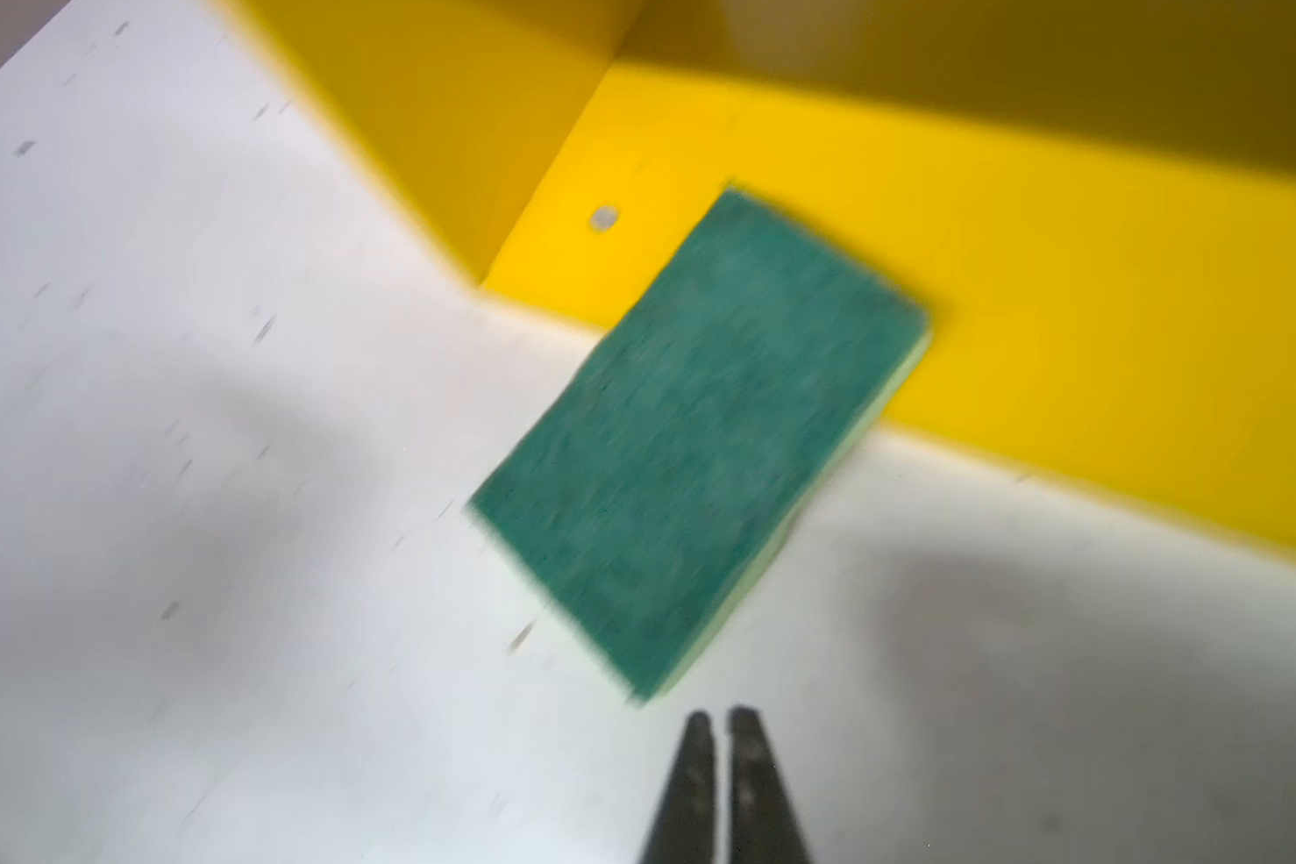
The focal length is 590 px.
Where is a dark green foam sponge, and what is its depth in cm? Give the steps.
Pixel: (658, 478)
Opposite edges: (560, 604), (845, 258)
Size in pixels = sqrt((845 - 560)^2 + (604 - 258)^2) = 448 px
Physical size: about 11.3 cm
Distance from the camera = focal length * physical size / size in pixels = 590 * 11.3 / 448 = 14.9 cm
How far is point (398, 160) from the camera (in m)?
0.163
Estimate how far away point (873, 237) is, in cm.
18.5
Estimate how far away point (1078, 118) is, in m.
0.189
